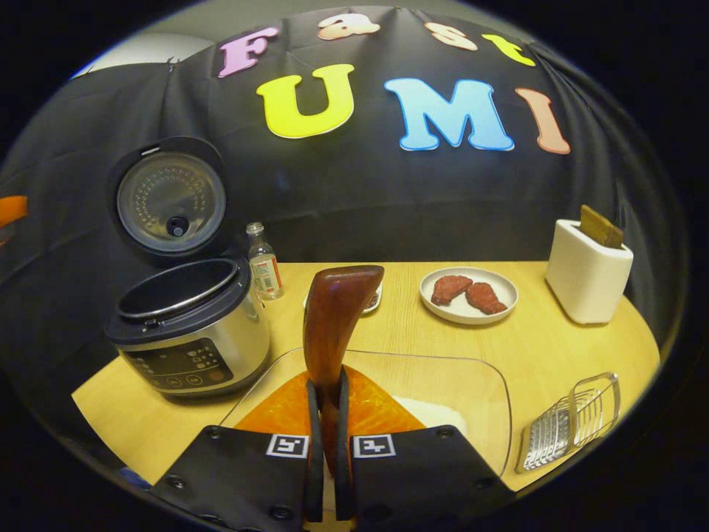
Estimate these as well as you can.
1. How far does the camera sit from the rice cooker located at (191, 325)? [centimetres]
Close to 18.9 centimetres.
2. Tell me if the small bottle located at (264, 262) is nearer to the camera than 20 centimetres. (Y/N)
N.
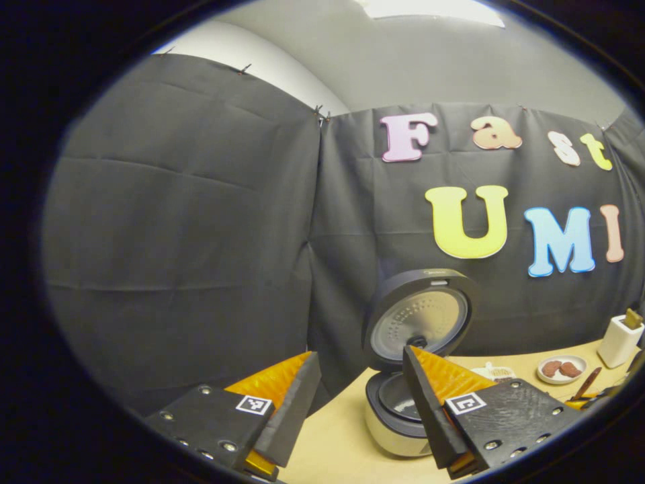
3. How far does the camera sit from pixel (477, 258)? [centimetres]
Close to 64.7 centimetres.
4. Tell me if pixel (359, 231) is nearer to the camera than 200 centimetres. (Y/N)
Y.
